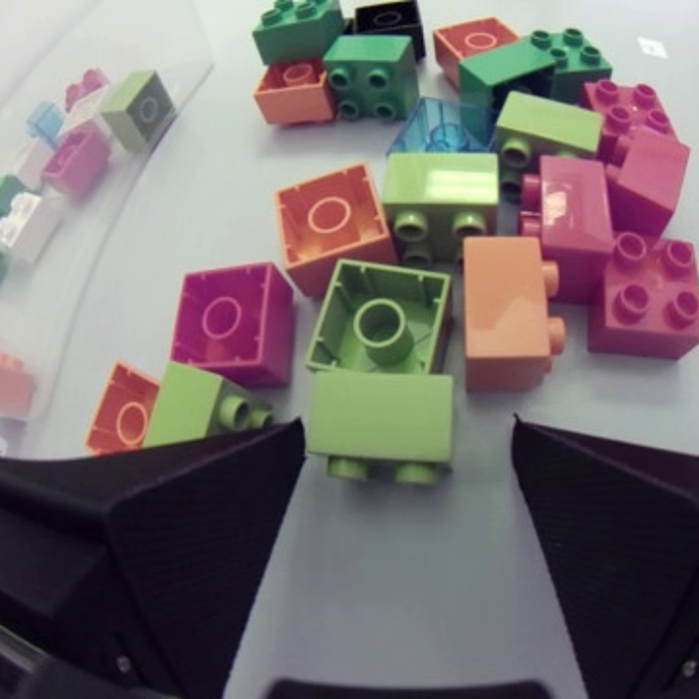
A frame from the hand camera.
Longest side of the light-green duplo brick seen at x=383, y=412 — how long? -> About 3.1 cm.
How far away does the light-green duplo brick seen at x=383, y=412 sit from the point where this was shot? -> About 9.3 cm.
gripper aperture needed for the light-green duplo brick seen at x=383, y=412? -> About 2.1 cm.
